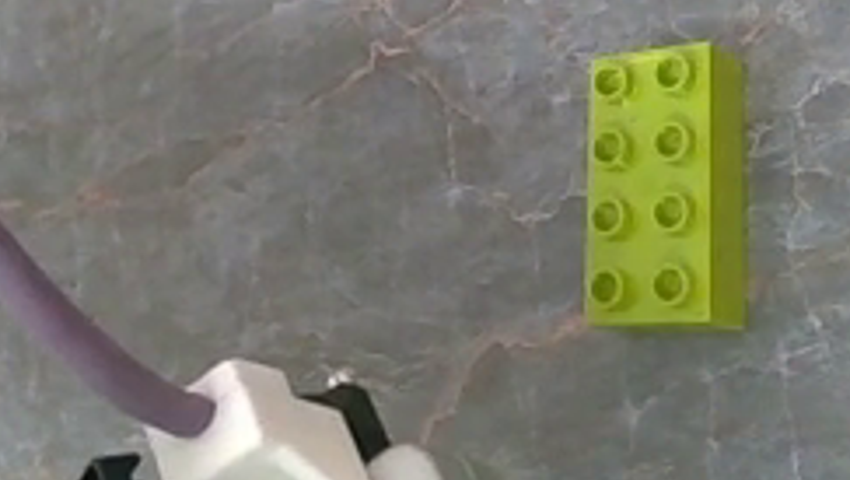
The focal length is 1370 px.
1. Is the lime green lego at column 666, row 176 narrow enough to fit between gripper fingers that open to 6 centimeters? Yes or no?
Yes
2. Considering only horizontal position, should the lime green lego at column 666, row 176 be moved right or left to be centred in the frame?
left
